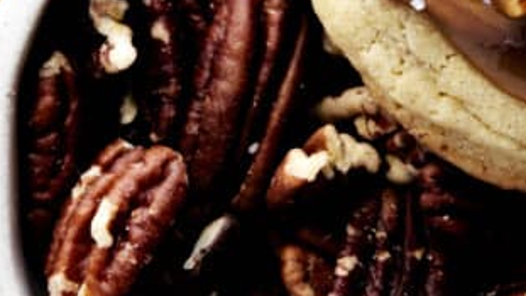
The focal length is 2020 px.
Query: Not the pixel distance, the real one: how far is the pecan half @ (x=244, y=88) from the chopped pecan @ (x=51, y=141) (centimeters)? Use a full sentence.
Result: Going straight from the pecan half @ (x=244, y=88) to the chopped pecan @ (x=51, y=141) covers 2.9 centimeters.
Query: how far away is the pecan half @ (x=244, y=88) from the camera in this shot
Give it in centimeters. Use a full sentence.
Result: The estimated depth of the pecan half @ (x=244, y=88) from the camera is 29.2 centimeters.
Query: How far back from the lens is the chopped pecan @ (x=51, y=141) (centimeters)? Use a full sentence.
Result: The distance from the camera to the chopped pecan @ (x=51, y=141) is 29.1 centimeters.
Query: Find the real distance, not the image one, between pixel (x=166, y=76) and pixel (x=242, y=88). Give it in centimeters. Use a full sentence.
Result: Measured in 3D, the distance from pixel (x=166, y=76) to pixel (x=242, y=88) is 1.2 centimeters.
